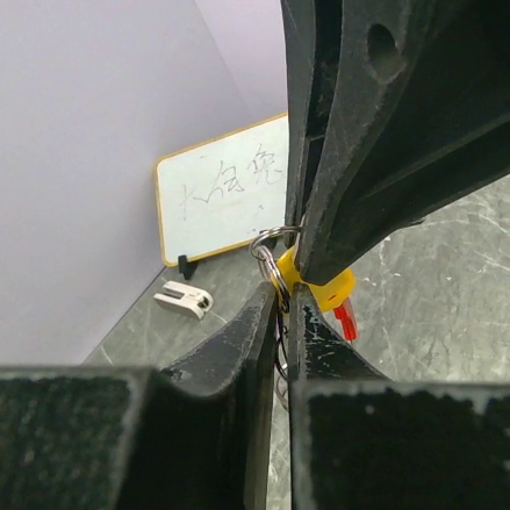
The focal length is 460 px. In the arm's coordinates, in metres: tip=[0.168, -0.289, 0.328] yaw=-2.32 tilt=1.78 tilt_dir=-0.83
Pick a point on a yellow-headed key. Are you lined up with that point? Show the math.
Yellow-headed key: pixel (330, 295)
Where the gripper would land if it went straight down: (308, 297)
Error right in the picture ≈ 0.006 m
Error up in the picture ≈ 0.003 m
Picture right, in the arm's axes = (cos(yaw), sin(yaw)) = (cos(-2.32), sin(-2.32)) = (-0.681, -0.732)
Picture up, in the arm's axes = (-sin(yaw), cos(yaw)) = (0.732, -0.681)
Move = error right × picture right + error up × picture up = 0.006 × (-0.681, -0.732) + 0.003 × (0.732, -0.681) = (-0.002, -0.006) m
Target = tip + move = (0.168, -0.289) + (-0.002, -0.006) = (0.166, -0.295) m
Distance to move = √((-0.002)² + (-0.006)²) = 0.006 m
Lined up (within 0.02 m)? 0.006 < 0.02, so yes
